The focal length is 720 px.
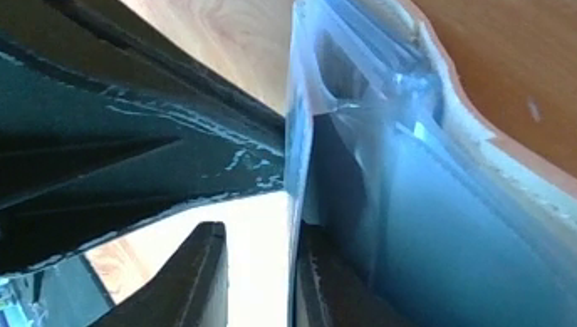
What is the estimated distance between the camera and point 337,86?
146 mm

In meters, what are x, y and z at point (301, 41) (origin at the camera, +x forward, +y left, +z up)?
(0.163, -0.003, 0.028)

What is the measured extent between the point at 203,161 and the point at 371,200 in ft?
0.145

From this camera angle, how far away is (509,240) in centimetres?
12.4

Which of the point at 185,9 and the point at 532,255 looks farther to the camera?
the point at 185,9

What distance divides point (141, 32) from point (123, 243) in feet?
0.580

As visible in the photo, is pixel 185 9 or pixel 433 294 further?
pixel 185 9

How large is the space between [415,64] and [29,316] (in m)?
0.377

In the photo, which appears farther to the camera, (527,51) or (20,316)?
(20,316)

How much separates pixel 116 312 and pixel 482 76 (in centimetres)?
8.3

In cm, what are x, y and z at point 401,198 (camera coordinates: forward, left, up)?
(13.6, -2.1, -0.7)

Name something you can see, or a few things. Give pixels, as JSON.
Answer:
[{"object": "upright clear pocket", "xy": [358, 91]}]

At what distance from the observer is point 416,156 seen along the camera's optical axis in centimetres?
13.3

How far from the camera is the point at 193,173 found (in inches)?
6.60

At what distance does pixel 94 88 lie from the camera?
13.4cm

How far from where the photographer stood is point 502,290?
125mm

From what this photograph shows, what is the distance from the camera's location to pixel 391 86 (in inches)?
5.39

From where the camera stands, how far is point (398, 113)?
0.444ft
